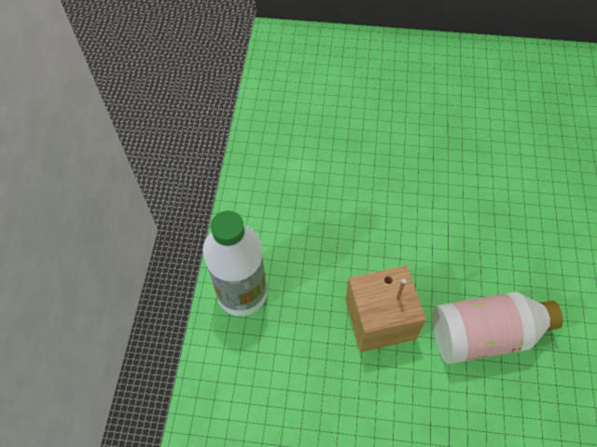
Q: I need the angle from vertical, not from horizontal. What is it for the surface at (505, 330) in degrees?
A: about 60°
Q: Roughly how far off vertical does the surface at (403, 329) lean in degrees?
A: about 1°
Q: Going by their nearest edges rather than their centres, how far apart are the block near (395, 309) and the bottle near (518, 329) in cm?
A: about 2.0 cm
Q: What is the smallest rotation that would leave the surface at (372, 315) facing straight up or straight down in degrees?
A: about 0°
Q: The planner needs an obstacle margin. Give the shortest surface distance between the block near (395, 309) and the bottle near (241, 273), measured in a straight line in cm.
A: about 8.7 cm
